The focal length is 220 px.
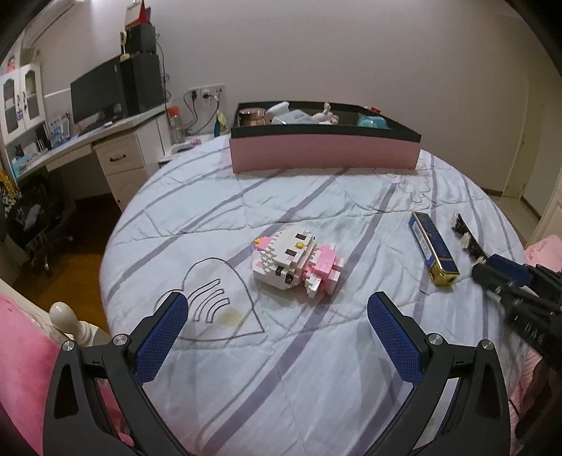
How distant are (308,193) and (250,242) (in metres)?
0.088

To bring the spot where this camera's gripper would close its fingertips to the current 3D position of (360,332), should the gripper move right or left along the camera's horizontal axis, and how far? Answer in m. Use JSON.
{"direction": "right", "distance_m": 0.048}

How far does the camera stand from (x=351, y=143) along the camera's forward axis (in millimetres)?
251

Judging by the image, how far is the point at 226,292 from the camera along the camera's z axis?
0.420ft

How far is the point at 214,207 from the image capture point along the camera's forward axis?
19.9 cm

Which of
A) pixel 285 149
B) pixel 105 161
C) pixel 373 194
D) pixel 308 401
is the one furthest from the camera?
pixel 105 161

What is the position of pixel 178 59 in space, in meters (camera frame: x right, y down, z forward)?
(-0.621, -1.092, 0.942)

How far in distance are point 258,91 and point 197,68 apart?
43.1 centimetres

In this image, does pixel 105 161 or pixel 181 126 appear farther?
pixel 181 126

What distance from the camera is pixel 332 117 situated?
368mm

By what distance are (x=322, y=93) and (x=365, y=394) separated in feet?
4.929

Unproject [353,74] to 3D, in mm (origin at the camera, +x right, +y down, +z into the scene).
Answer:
(513, -1034, 1088)

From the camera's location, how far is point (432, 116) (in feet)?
4.057

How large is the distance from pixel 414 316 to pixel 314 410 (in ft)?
0.275

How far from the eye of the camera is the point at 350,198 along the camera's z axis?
211mm

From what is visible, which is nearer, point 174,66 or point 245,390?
point 245,390

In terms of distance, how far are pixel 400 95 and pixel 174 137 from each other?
5.268 ft

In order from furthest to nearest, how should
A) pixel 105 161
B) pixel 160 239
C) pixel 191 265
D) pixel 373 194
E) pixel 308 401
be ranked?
pixel 105 161, pixel 373 194, pixel 160 239, pixel 191 265, pixel 308 401

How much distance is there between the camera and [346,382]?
85mm

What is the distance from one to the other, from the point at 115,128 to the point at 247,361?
3.703 feet

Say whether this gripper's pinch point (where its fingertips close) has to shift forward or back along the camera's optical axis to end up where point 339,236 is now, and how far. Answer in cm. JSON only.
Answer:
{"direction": "forward", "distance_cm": 3.7}

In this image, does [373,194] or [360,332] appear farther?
[373,194]

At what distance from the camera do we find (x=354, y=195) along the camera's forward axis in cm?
21.6

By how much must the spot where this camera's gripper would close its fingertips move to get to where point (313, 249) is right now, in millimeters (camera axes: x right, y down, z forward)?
(23, -23, 2)

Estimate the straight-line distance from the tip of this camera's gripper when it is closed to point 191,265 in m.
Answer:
0.062

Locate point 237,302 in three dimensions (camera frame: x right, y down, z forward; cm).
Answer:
(-2.3, 4.3, 12.3)

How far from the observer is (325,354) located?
0.322ft
